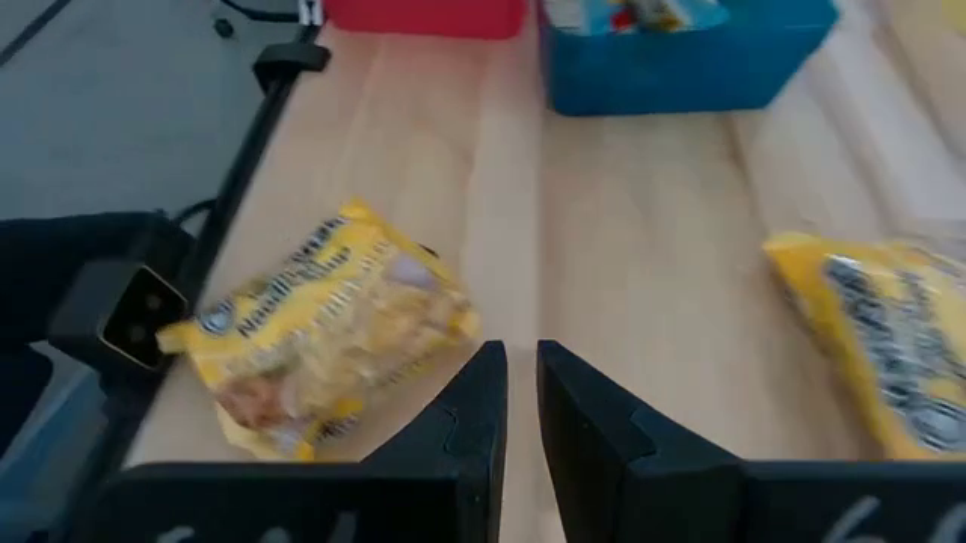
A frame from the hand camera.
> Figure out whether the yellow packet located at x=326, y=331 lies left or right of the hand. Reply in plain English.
Horizontally, the yellow packet located at x=326, y=331 is offset from the gripper to the left.
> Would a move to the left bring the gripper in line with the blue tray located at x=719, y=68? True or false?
false
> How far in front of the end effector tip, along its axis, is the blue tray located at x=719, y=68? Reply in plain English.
Only counting the approach direction, the blue tray located at x=719, y=68 is forward of the fingertip plane by 26.4 cm.
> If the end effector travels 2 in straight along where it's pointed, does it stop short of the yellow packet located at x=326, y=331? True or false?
true
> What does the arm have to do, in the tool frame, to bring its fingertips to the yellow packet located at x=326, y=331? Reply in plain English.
In the gripper's own frame, the offset from the fingertips to the yellow packet located at x=326, y=331 is 8.2 cm to the left, 4.9 cm down and 11.0 cm forward.
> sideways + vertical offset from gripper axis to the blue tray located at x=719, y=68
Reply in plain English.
To center the blue tray located at x=719, y=68 on the tool axis, the gripper moves 15.1 cm to the right and 7.1 cm up.
